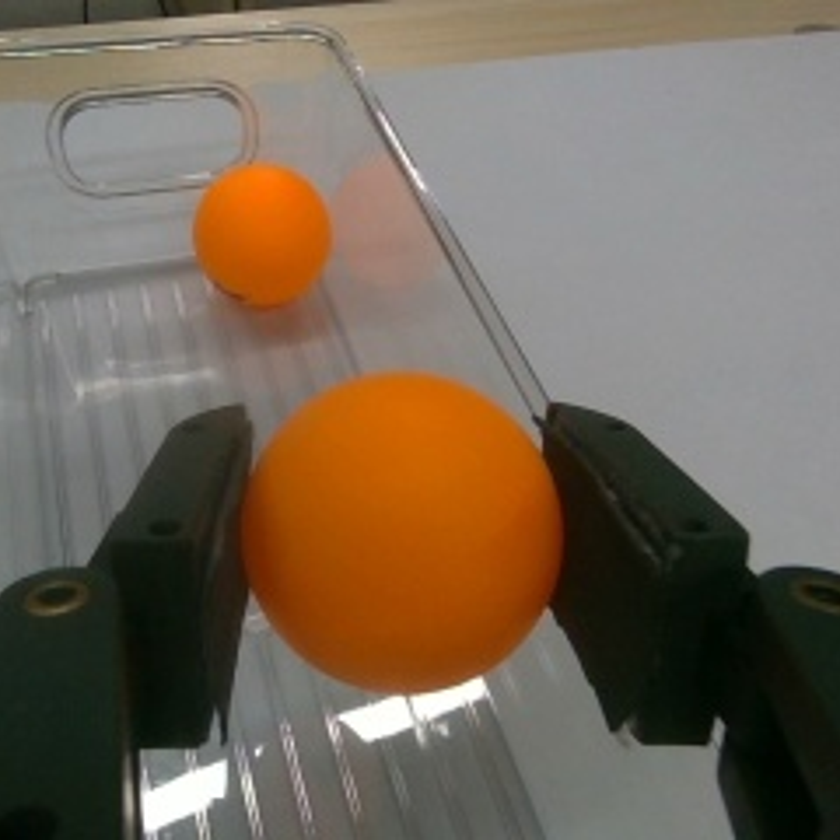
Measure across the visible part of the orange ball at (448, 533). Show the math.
True size ≈ 3.5 cm
Opposite edges: (246, 533), (561, 533)
Size in the image = 561 - 246 = 315 px
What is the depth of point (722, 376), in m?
0.235
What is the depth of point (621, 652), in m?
0.076
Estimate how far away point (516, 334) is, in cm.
23.9
